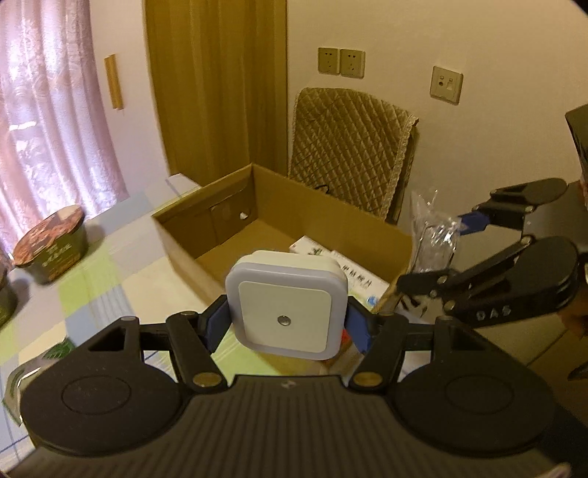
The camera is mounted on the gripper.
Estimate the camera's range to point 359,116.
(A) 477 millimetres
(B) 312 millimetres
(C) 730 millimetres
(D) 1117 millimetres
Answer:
(C)
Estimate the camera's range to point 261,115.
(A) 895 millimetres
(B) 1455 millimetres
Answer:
(A)
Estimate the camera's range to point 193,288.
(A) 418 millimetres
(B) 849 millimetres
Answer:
(A)
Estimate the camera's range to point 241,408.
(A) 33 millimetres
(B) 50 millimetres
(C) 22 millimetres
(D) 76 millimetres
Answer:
(B)
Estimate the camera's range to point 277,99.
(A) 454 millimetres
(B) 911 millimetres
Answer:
(B)
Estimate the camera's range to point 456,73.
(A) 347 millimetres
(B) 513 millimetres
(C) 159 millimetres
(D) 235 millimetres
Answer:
(B)
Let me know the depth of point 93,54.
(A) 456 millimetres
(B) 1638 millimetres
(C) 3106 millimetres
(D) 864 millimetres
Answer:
(D)
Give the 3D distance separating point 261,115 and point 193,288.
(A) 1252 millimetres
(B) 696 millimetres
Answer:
(B)
